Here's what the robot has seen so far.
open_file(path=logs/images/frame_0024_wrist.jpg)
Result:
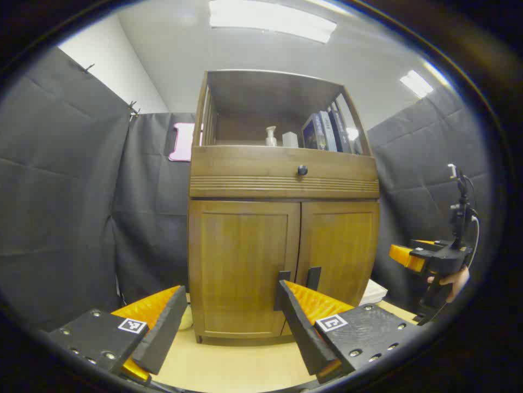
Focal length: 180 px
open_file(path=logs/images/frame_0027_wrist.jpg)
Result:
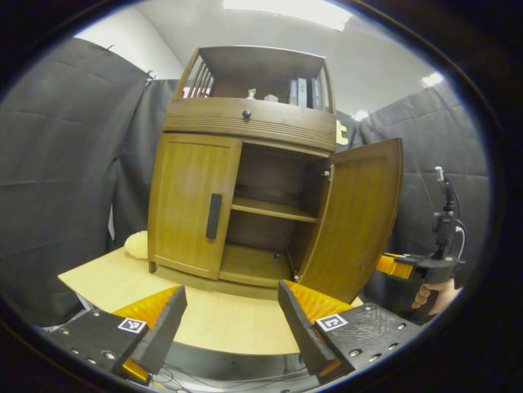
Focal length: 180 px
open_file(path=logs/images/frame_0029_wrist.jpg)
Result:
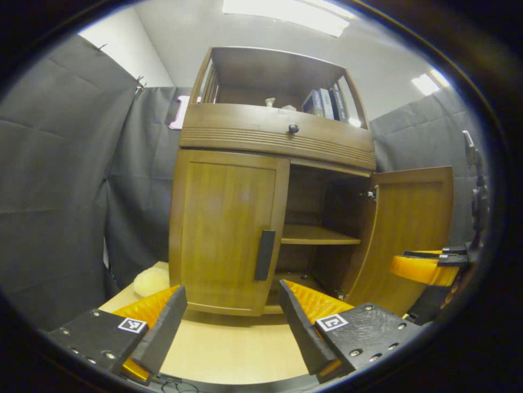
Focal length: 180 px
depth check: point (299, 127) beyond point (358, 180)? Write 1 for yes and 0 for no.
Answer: 0
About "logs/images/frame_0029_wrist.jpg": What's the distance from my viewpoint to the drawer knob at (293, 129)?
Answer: Approx. 438 mm.
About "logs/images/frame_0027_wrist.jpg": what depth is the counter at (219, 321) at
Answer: Approx. 410 mm.
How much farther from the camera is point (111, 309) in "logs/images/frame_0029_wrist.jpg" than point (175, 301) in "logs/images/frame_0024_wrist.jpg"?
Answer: 225 mm.
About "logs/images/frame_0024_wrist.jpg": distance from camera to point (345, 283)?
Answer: Approx. 324 mm.
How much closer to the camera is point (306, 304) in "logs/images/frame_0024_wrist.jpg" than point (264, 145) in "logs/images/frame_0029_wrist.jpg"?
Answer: 339 mm.
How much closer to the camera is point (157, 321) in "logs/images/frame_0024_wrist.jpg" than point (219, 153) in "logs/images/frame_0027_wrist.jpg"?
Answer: 440 mm.
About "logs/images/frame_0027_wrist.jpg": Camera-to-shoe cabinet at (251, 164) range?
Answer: Approx. 899 mm.
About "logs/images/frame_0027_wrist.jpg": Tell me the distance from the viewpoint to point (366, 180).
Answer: Approx. 334 mm.
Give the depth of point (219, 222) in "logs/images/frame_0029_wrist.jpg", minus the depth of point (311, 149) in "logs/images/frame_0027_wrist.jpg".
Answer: -104 mm.
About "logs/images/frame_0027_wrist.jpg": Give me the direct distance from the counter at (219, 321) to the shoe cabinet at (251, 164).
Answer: Approx. 815 mm.
